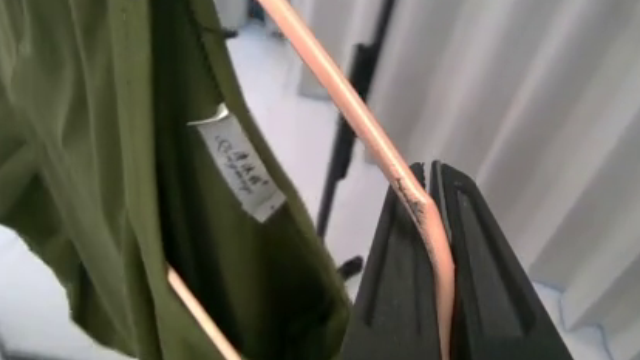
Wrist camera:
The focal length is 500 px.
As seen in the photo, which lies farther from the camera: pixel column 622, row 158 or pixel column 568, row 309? pixel column 568, row 309
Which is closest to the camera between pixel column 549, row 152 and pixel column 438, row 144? pixel column 549, row 152
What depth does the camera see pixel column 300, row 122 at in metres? 1.82
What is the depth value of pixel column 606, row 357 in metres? 1.30
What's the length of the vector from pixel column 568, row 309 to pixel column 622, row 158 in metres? 0.49
